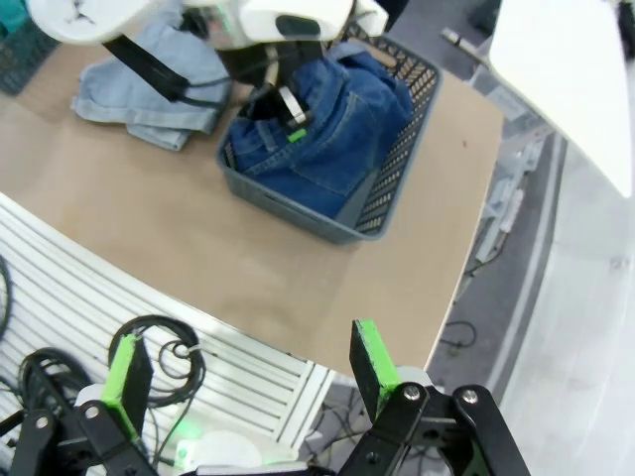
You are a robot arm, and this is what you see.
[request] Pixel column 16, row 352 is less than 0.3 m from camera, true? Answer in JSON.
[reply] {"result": false}
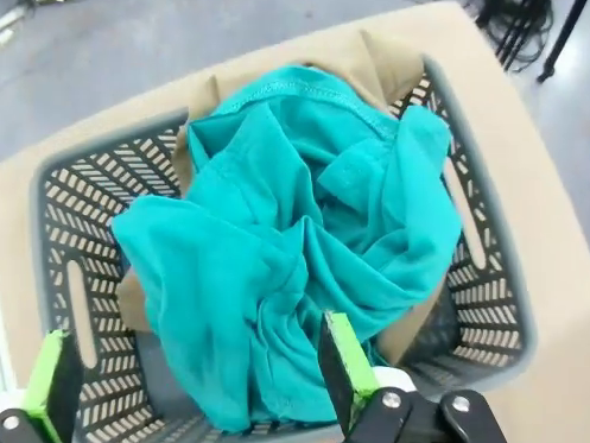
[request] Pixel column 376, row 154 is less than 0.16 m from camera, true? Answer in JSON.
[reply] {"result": false}
